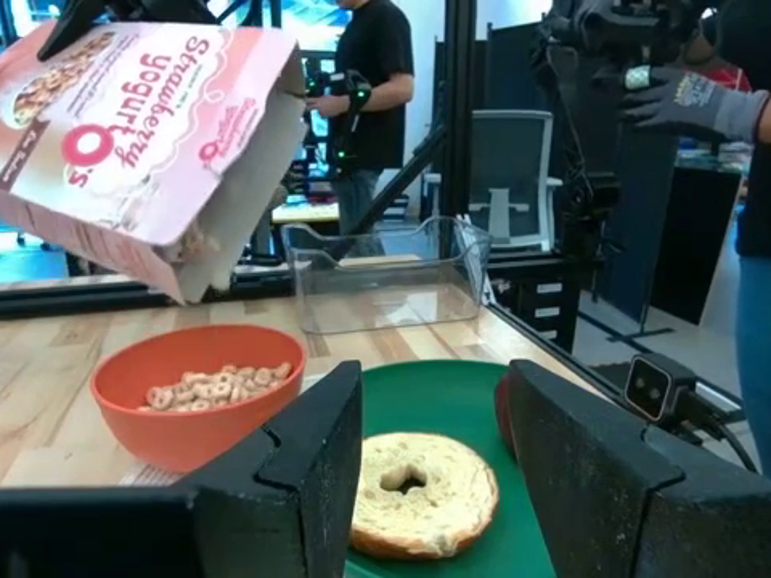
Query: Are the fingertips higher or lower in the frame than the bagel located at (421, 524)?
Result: higher
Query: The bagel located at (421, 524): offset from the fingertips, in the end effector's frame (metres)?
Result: 0.008 metres right, 0.166 metres down, 0.133 metres forward
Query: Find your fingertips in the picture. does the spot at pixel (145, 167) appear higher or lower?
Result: higher
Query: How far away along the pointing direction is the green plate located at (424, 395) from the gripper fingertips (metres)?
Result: around 0.296 metres
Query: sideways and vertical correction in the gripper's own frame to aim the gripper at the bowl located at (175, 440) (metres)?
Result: 0.146 metres left, 0.143 metres down
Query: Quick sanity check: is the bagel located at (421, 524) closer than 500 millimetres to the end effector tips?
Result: yes
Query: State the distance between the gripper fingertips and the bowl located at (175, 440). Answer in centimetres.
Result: around 27.2 centimetres
